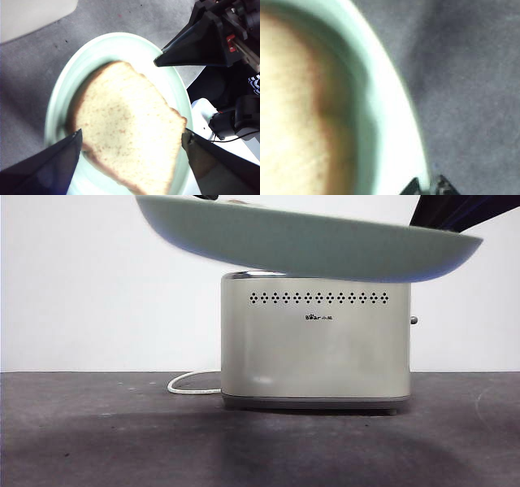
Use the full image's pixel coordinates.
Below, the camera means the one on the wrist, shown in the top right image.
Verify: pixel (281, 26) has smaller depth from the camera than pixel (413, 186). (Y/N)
N
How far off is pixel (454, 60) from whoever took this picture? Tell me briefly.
Estimated at 31.1 cm.
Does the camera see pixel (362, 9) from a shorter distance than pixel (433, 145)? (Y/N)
N
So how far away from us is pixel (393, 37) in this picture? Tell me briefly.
Roughly 34.7 cm from the viewpoint.
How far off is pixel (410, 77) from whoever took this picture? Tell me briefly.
Depth: 32.9 cm.
